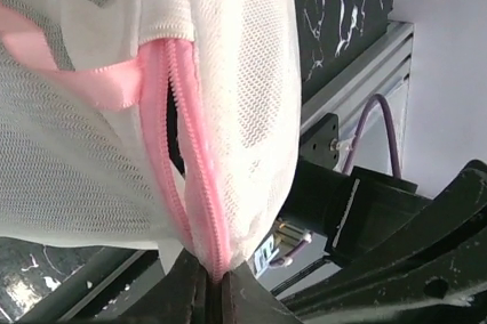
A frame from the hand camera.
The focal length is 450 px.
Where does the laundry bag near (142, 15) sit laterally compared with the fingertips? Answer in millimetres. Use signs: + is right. -18
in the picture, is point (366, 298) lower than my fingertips yes
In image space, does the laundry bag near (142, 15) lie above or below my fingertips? above
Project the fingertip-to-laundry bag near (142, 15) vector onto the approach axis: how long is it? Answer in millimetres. 22
